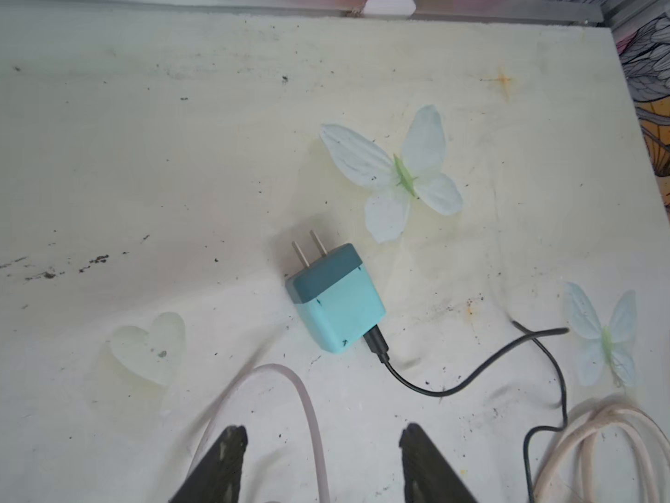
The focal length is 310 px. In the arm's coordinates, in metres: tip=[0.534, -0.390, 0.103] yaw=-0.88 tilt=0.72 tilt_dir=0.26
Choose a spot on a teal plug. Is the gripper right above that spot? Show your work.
Teal plug: at (333, 294)
Going straight down, the gripper lands at: (267, 393)
Error right in the image ≈ 0.028 m
Error up in the image ≈ 0.050 m
Image right, in the arm's axes = (cos(yaw), sin(yaw)) = (cos(-0.88), sin(-0.88)) = (0.637, -0.771)
Image up, in the arm's axes = (-sin(yaw), cos(yaw)) = (0.771, 0.637)
Move = error right · image right + error up · image up = 0.028 · (0.637, -0.771) + 0.050 · (0.771, 0.637) = (0.056, 0.010) m
Goal = tip + move = (0.534, -0.390) + (0.056, 0.010) = (0.590, -0.380) m
Distance to move = √(0.056² + 0.010²) = 0.057 m
Lined up (within 0.02 m)? 0.057 ≥ 0.02, so no
